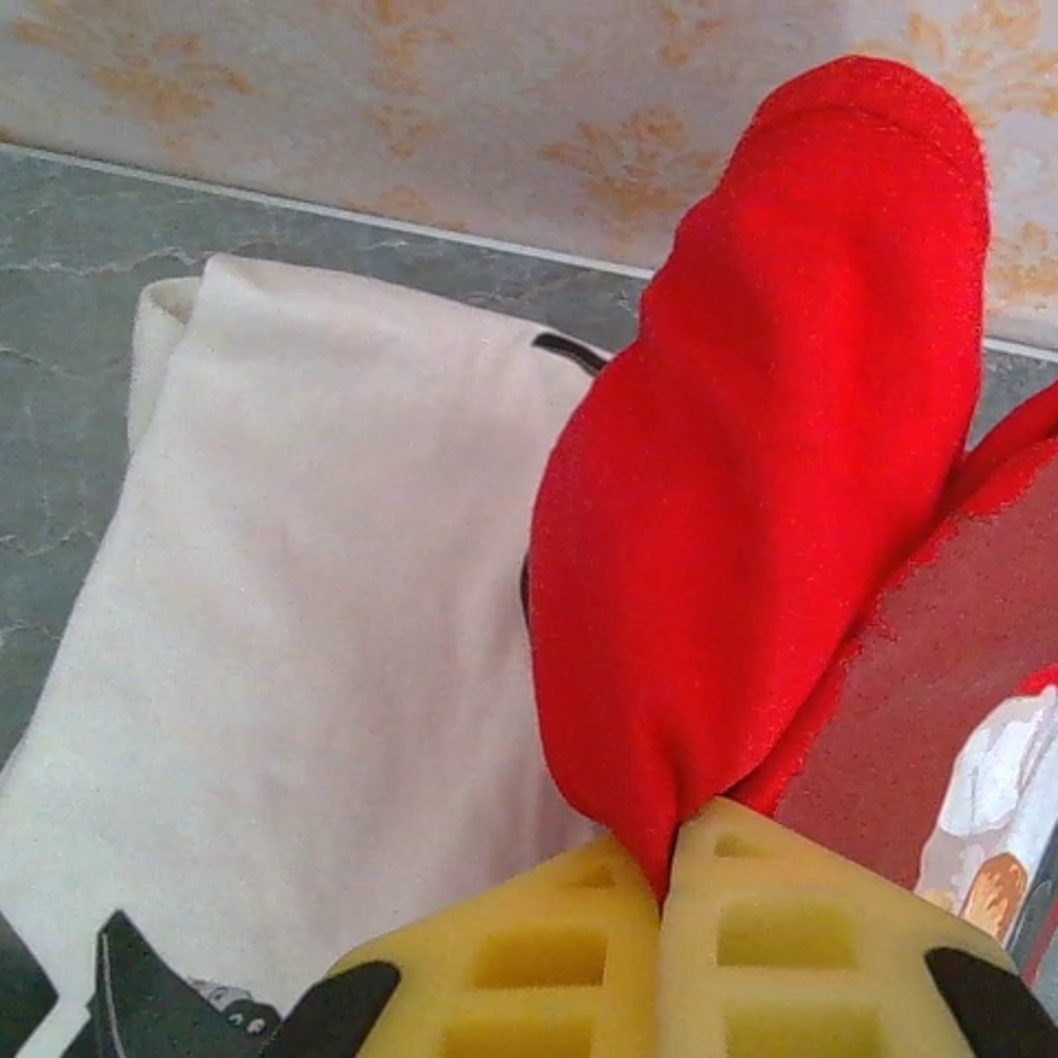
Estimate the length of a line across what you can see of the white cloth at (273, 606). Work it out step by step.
Actual span ≈ 17.8 cm
Opposite edges: (270, 262), (278, 1007)
Span in the image = √((278 − 270)² + (1007 − 262)²) = 745 px
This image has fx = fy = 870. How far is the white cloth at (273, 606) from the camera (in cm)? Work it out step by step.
Depth = focal length × actual span / span in the image = 870 × 17.8 / 745 = 20.8 cm
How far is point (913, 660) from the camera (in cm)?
10.4
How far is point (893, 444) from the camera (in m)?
0.101
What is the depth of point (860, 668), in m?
0.099
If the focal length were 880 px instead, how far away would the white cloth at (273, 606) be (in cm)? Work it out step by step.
Depth = focal length × actual span / span in the image = 880 × 17.8 / 745 = 21.0 cm
